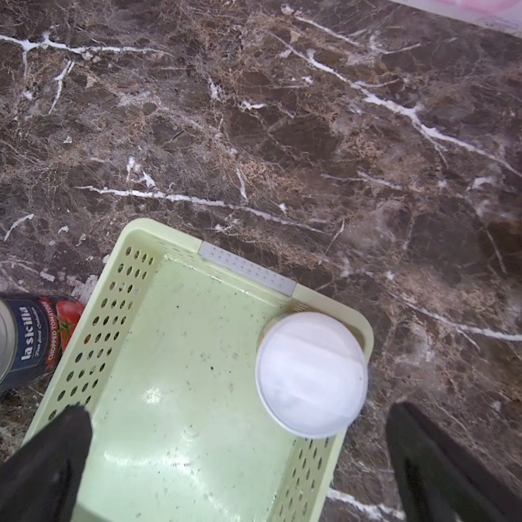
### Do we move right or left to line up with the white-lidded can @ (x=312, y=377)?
right

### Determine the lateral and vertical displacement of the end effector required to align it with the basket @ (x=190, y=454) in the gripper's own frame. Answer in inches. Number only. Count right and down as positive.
-2, +8

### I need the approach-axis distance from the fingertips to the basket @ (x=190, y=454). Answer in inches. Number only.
5

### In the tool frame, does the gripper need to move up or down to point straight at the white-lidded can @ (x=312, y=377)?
down

